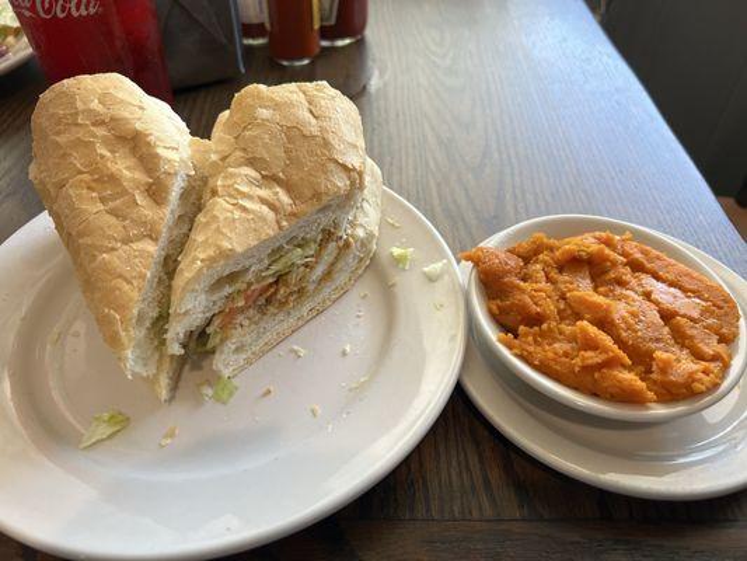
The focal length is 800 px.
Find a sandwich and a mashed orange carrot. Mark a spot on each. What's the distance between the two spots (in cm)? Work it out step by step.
Sandwich: pixel (206, 218), depth ≈ 35.4 cm
Mashed orange carrot: pixel (610, 316), depth ≈ 32.4 cm
Offset in the image plane ≈ 17.4 cm
Depth offset = 35.4 - 32.4 = 3.0 cm
Straight-line distance = √(offset in the image plane² + depth offset²) = √(17.4² + 3.0²) = 17.7 cm
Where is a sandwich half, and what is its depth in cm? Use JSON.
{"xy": [119, 209], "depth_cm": 35.0}
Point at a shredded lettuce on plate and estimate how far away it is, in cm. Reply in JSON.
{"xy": [104, 428], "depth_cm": 33.7}
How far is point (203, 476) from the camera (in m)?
0.32
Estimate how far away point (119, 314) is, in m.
0.33
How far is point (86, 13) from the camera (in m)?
0.43
